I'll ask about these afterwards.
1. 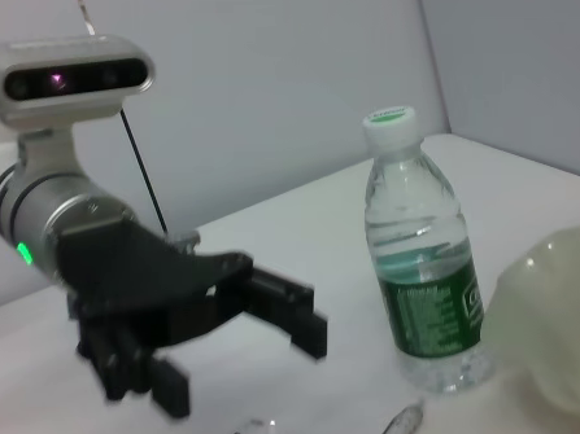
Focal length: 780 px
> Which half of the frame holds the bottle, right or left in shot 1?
Right.
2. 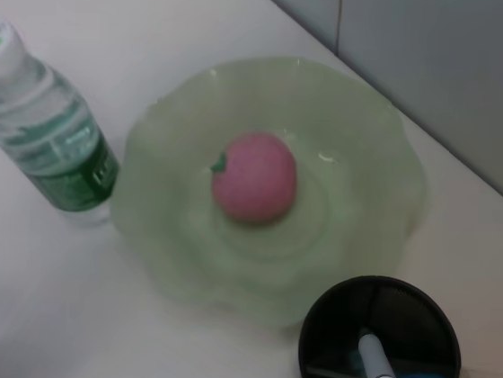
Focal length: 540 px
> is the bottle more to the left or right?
Left.
